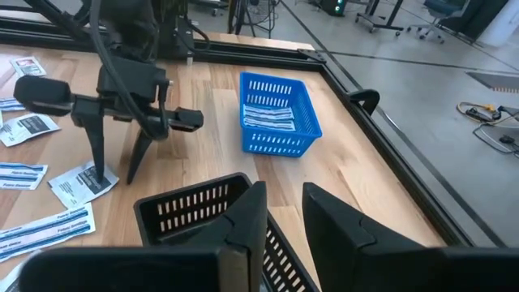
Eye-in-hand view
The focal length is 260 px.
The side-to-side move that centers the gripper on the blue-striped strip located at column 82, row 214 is 0.20 m to the left.
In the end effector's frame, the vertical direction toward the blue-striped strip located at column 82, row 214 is down.
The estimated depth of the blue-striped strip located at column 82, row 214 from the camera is 0.27 m.
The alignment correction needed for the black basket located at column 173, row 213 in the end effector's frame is 0.10 m to the left and 0.10 m down.
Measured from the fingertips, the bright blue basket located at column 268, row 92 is 0.38 m away.
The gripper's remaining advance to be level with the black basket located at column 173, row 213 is 0.12 m.
